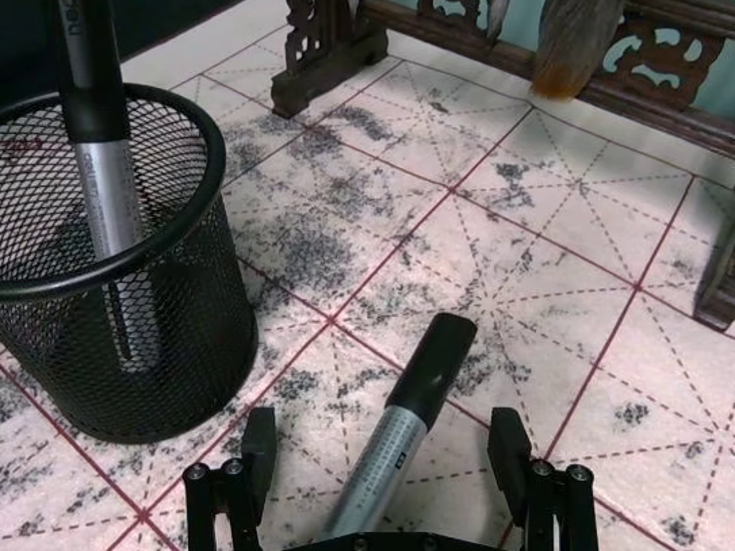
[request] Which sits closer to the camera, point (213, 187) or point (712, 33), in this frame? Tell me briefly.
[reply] Point (213, 187).
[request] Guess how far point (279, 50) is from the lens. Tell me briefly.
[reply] Approximately 0.371 m.
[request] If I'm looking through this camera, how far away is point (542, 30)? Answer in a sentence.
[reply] The depth is 0.219 m.
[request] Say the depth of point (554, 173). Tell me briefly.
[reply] Depth: 0.291 m.
